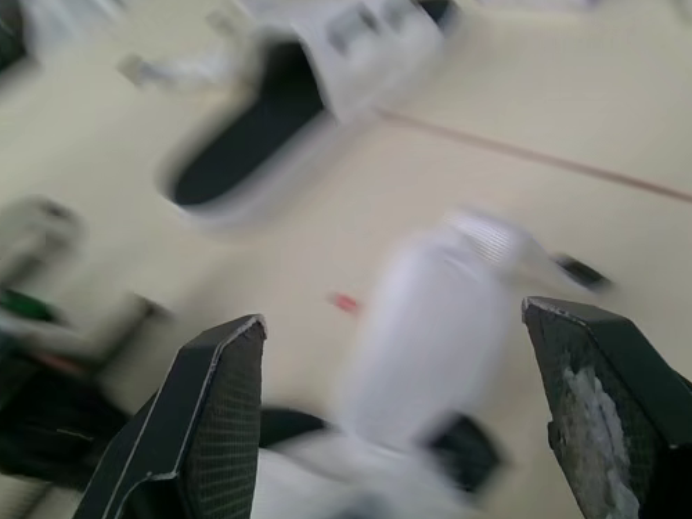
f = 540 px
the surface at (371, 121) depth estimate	0.37 m.
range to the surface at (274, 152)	0.35 m.
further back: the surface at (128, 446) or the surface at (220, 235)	The surface at (220, 235).
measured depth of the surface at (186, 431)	0.06 m.
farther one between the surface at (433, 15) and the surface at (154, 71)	The surface at (154, 71).
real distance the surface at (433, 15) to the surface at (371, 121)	0.09 m.
